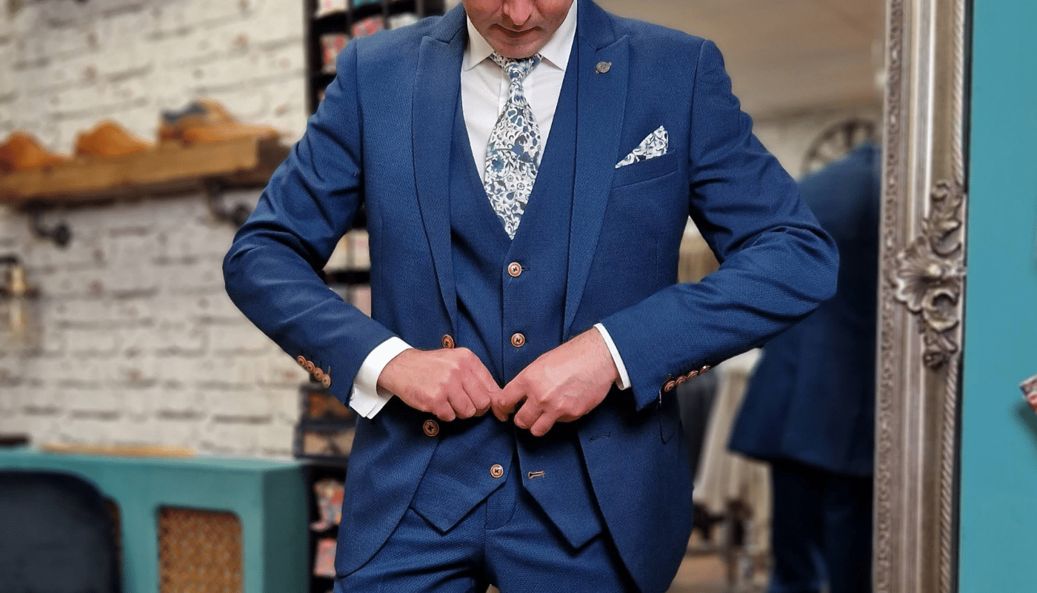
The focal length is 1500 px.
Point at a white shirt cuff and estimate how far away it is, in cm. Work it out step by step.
Position in the image: (369, 378)
Endpoints: (359, 413), (392, 336)
Apparent size = √((392 − 359)² + (413 − 336)²) = 84 px
Actual size ≈ 10.2 cm
Distance from the camera = focal length × actual size / apparent size = 1500 × 10.2 / 84 = 182.1 cm
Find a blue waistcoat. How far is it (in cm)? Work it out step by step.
Position in the image: (494, 330)
Endpoints: (481, 501), (572, 56)
Apparent size = √((572 − 481)² + (501 − 56)²) = 454 px
Actual size ≈ 55.9 cm
Distance from the camera = focal length × actual size / apparent size = 1500 × 55.9 / 454 = 184.7 cm
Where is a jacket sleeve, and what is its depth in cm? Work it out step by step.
Position in the image: (743, 247)
Endpoints: (649, 403), (715, 44)
Apparent size = √((715 − 649)² + (403 − 44)²) = 365 px
Actual size ≈ 44.8 cm
Distance from the camera = focal length × actual size / apparent size = 1500 × 44.8 / 365 = 184.1 cm
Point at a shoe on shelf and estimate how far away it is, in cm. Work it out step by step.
Position in the image: (207, 124)
Endpoints: (161, 121), (279, 133)
Apparent size = √((279 − 161)² + (133 − 121)²) = 119 px
Actual size ≈ 25.5 cm
Distance from the camera = focal length × actual size / apparent size = 1500 × 25.5 / 119 = 321.4 cm
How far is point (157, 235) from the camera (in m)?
3.514
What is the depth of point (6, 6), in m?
3.929
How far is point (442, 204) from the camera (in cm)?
187.1
